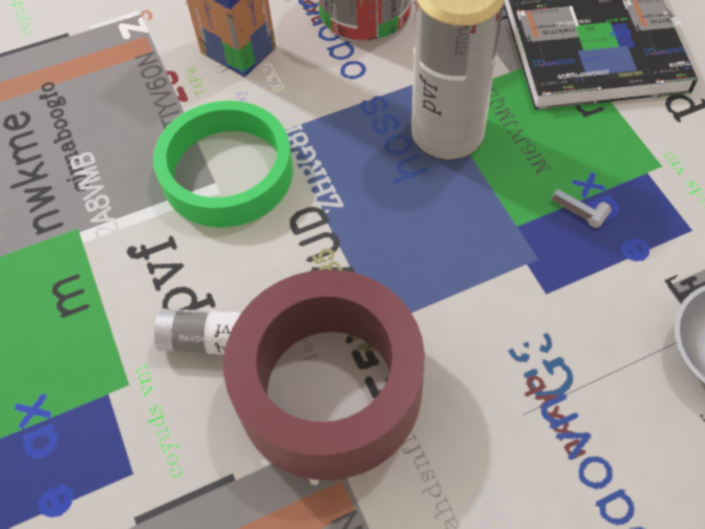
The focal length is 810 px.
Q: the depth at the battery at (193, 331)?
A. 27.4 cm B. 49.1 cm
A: B. 49.1 cm
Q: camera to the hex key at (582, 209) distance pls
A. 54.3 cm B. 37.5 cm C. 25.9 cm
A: A. 54.3 cm
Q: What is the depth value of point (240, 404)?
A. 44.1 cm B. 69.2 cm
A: A. 44.1 cm
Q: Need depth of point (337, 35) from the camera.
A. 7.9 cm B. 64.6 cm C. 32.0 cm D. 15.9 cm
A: B. 64.6 cm
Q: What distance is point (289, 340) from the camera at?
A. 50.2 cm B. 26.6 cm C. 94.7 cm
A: A. 50.2 cm
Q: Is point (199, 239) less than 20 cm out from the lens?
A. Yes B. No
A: B. No
